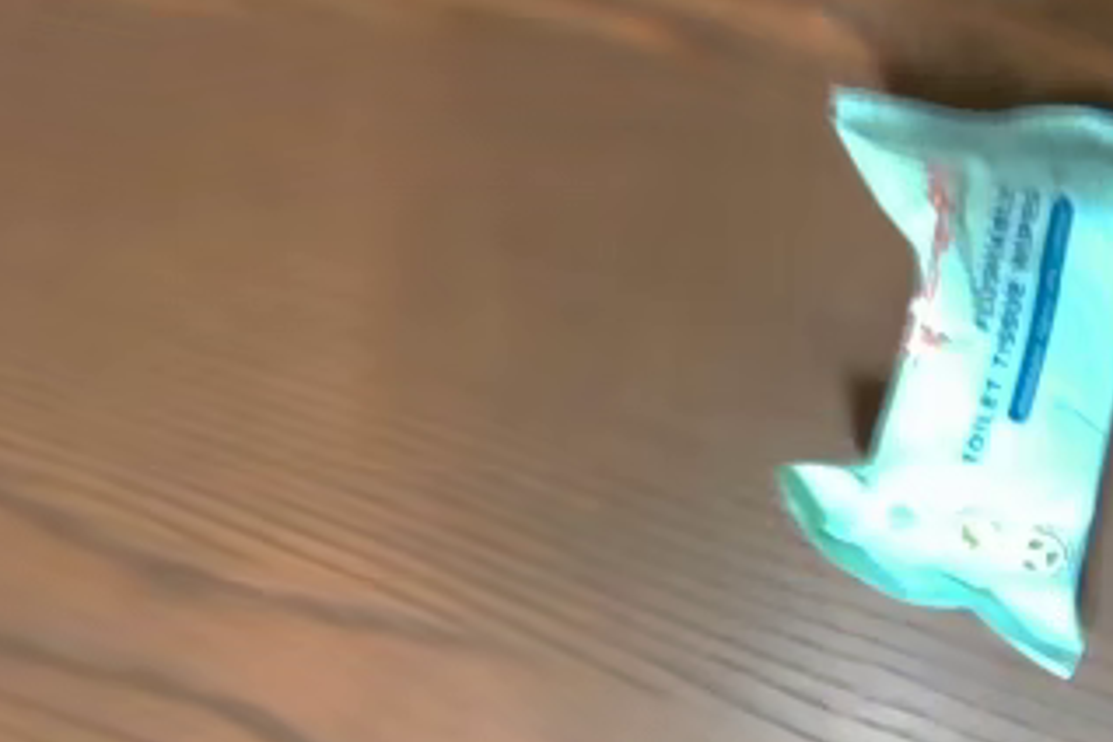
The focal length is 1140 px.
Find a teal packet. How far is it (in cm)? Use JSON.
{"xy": [1037, 197], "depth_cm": 24.2}
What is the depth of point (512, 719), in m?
0.341
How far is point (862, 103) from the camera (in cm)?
26.2
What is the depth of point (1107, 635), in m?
0.275
